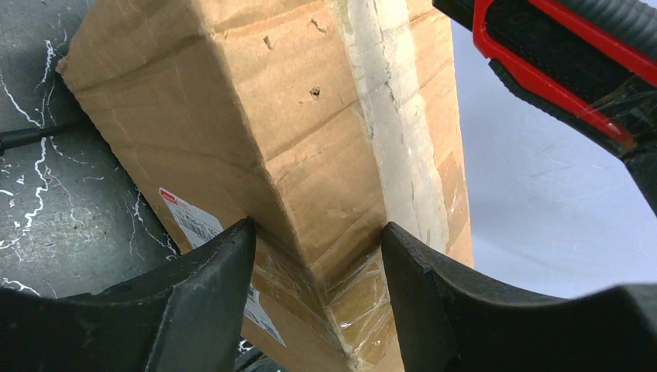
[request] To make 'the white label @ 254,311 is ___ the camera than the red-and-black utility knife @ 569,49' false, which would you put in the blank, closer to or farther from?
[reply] closer to
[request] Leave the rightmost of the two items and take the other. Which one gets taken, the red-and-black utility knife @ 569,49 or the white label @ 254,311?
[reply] the white label
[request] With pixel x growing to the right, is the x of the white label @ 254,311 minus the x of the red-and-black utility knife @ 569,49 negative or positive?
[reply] negative
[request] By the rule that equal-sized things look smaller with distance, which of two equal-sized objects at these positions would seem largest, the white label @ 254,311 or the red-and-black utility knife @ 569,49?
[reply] the red-and-black utility knife
